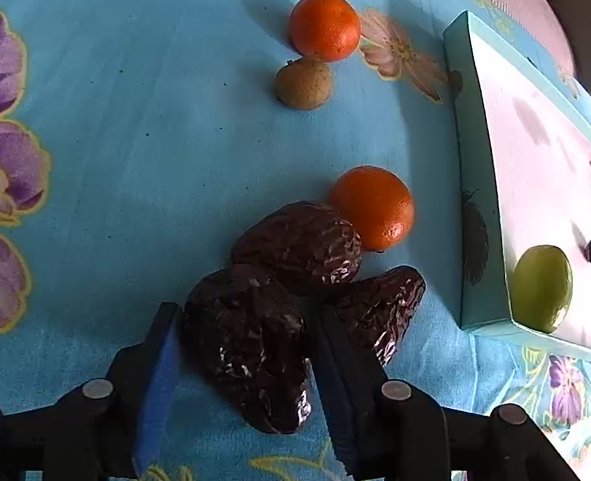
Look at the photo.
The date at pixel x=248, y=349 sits 10.9 centimeters from the camera.
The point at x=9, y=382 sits 9.3 centimeters from the camera.
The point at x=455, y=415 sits 8.0 centimeters from the camera.
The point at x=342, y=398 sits 8.4 centimeters from the camera.
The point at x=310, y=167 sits 17.3 centimeters from the camera.
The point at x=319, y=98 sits 16.9 centimeters from the camera.
